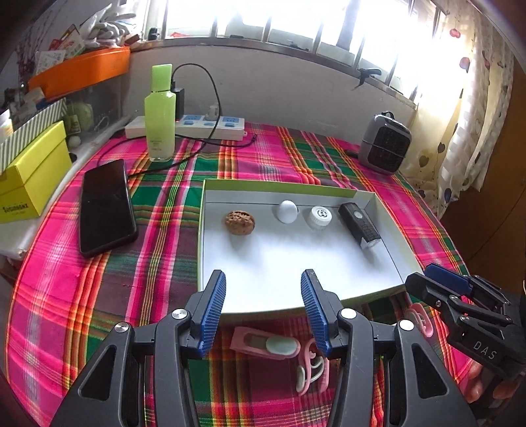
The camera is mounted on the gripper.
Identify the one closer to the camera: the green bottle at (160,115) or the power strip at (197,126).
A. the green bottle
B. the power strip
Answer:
A.
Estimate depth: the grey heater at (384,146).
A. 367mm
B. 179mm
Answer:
A.
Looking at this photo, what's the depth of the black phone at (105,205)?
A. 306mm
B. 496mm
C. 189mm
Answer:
C.
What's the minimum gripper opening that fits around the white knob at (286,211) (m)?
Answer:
0.026m
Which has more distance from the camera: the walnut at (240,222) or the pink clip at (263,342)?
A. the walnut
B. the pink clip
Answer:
A.
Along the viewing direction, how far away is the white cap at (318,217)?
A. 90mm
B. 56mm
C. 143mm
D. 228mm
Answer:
D.
